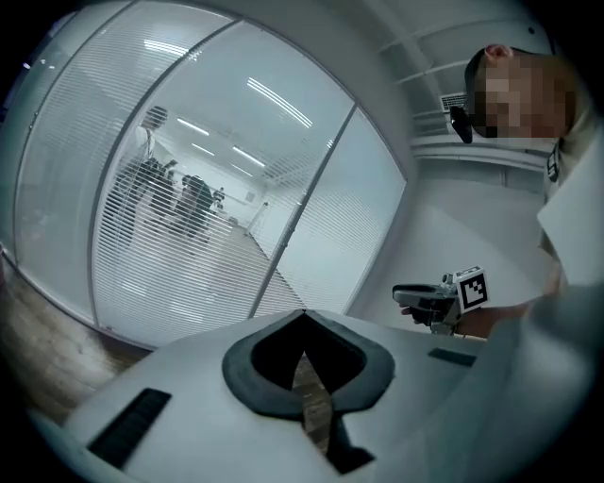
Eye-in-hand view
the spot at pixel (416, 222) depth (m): 1.55
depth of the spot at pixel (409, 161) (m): 1.36
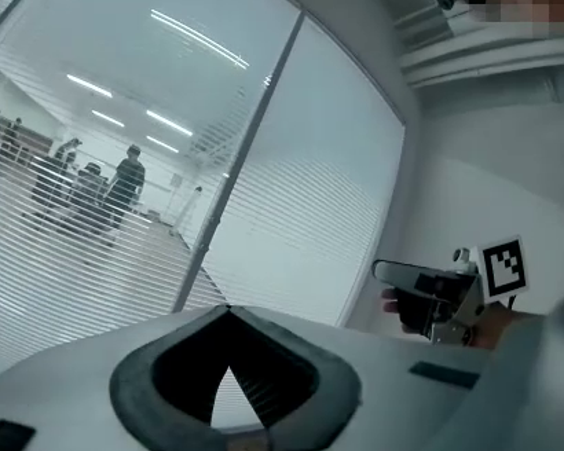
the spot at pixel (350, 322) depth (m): 1.39
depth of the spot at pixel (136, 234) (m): 0.58
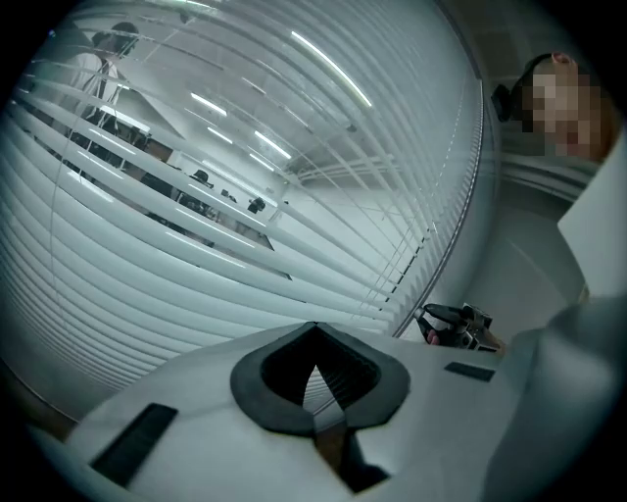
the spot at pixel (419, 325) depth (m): 0.28
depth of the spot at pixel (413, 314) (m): 0.29
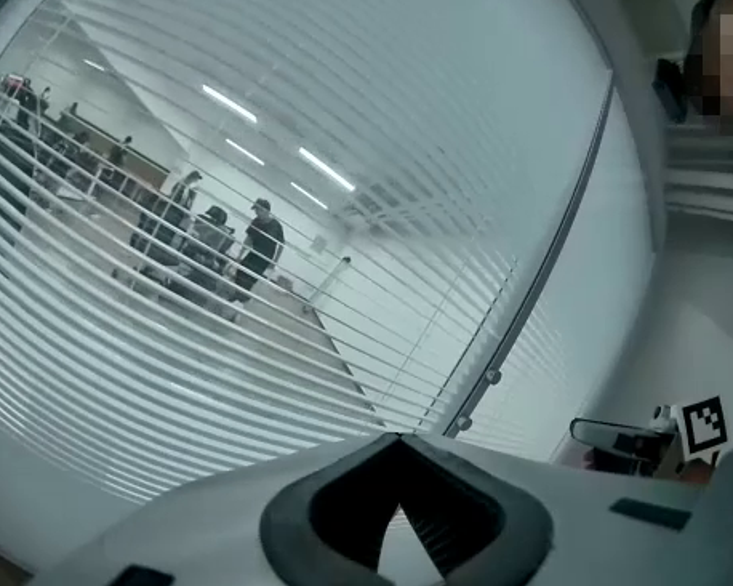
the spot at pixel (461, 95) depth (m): 0.30
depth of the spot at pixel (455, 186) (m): 0.33
